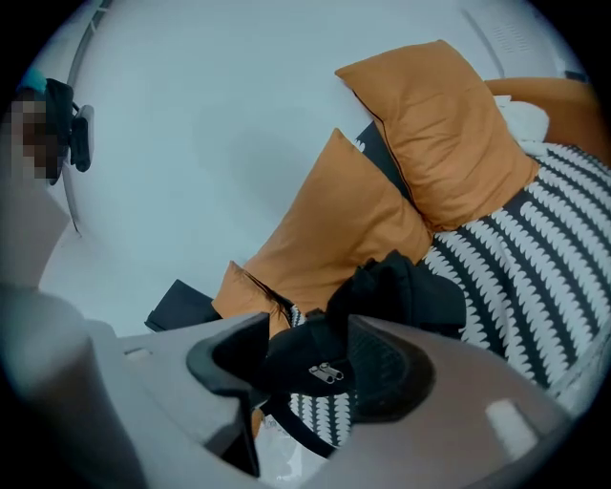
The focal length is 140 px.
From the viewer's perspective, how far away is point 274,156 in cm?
44.3

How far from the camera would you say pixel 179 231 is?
623 millimetres

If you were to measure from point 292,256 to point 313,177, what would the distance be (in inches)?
8.50

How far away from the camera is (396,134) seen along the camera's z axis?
272mm

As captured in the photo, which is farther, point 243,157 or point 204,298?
point 204,298

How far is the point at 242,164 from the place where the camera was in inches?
18.02

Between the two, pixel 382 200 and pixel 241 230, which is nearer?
pixel 382 200

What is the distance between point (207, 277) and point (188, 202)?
518mm

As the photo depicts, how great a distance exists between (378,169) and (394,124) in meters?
0.129

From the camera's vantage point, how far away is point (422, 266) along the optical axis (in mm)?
303

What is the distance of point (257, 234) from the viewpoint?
0.631 metres

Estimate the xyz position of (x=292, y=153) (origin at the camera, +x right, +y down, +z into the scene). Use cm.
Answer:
(-4.5, -30.3, 43.7)

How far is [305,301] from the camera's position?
458 millimetres

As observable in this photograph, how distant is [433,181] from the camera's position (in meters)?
0.256

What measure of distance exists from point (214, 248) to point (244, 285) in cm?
26.4

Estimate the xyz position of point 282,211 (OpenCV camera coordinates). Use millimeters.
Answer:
(-96, -128, 564)

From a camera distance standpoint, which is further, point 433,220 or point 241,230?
point 241,230

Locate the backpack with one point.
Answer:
[395,292]
